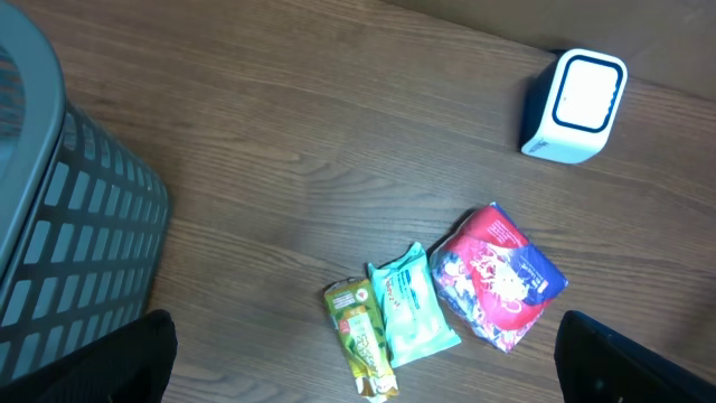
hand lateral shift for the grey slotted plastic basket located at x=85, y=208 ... left 8 inches
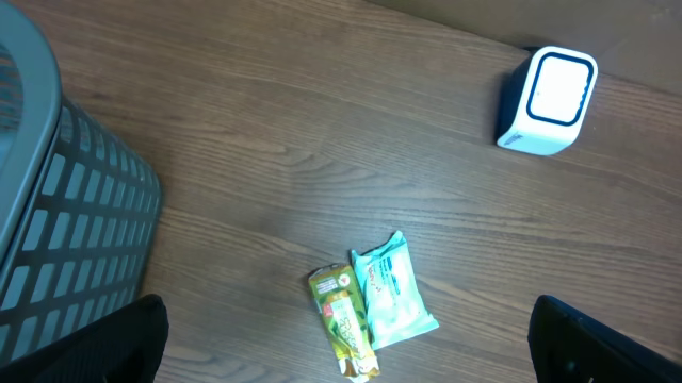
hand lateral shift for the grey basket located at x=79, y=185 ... left 8 inches
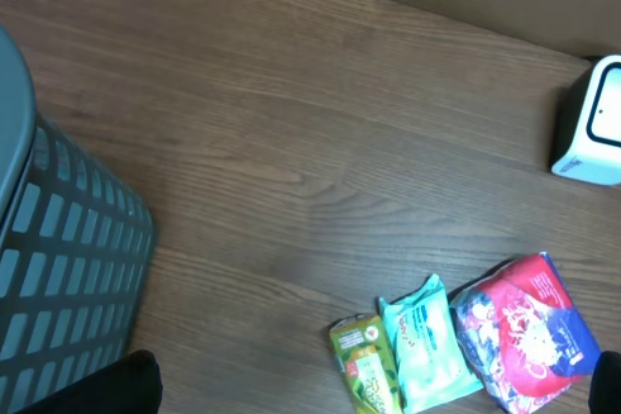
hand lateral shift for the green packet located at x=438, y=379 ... right 3 inches
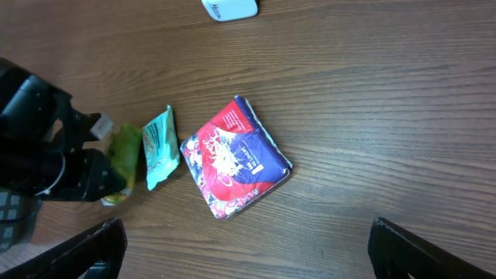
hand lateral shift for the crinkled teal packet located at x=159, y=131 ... left 6 inches
